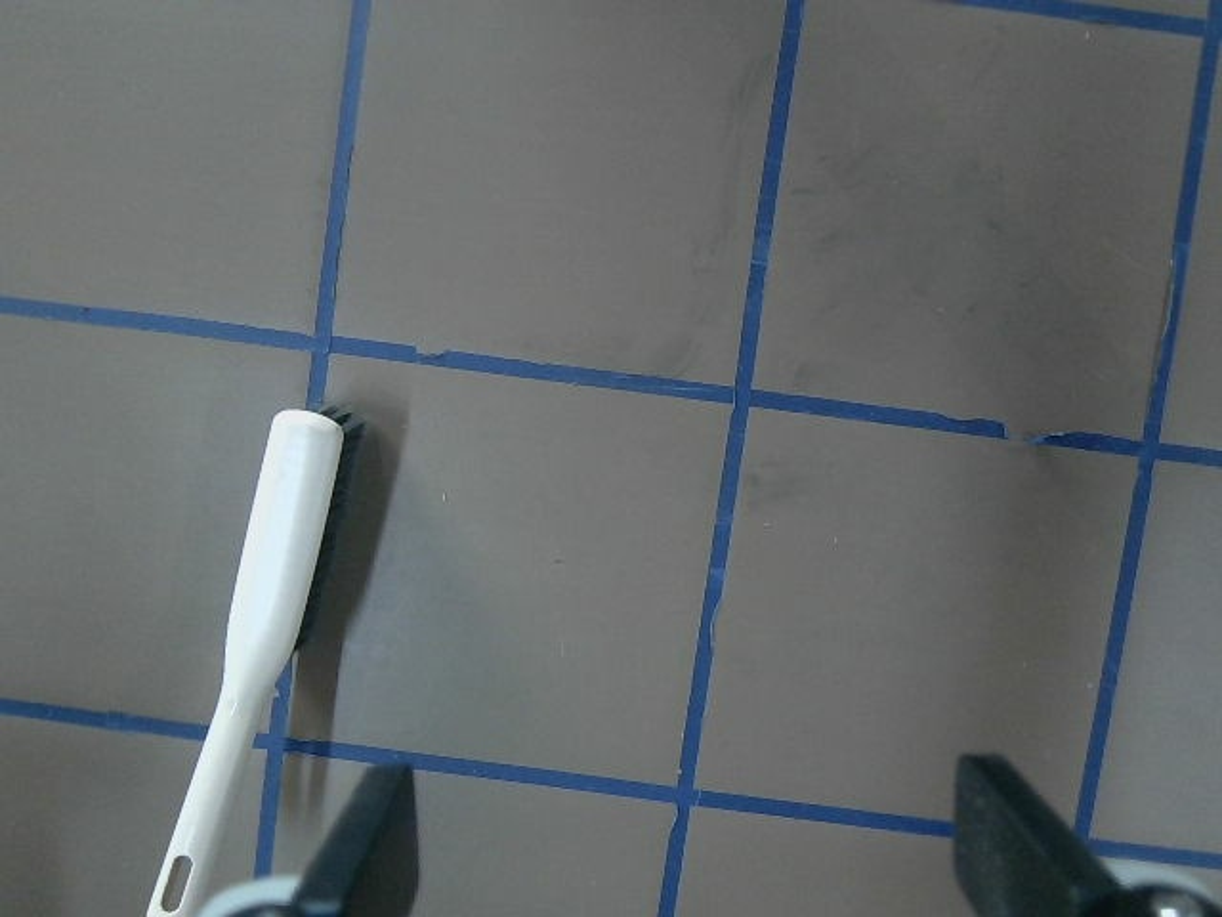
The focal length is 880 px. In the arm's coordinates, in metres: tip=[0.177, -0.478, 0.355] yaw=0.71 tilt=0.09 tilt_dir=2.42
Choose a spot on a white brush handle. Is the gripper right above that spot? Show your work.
White brush handle: pixel (287, 526)
Spot straight below the gripper: (646, 555)
Offset right in the picture ≈ -0.188 m
Offset up in the picture ≈ 0.026 m
Picture right, in the arm's axes = (cos(yaw), sin(yaw)) = (cos(0.71), sin(0.71)) = (0.758, 0.652)
Picture up, in the arm's axes = (-sin(yaw), cos(yaw)) = (-0.652, 0.758)
Move = offset right * picture right + offset up * picture up = -0.188 * (0.758, 0.652) + 0.026 * (-0.652, 0.758) = (-0.159, -0.103) m
Target = tip + move = (0.177, -0.478) + (-0.159, -0.103) = (0.018, -0.581) m
Length of the move = sqrt((-0.159)^2 + (-0.103)^2) = 0.189 m
Lined up (within 0.02 m)? 0.189 >= 0.02, so no
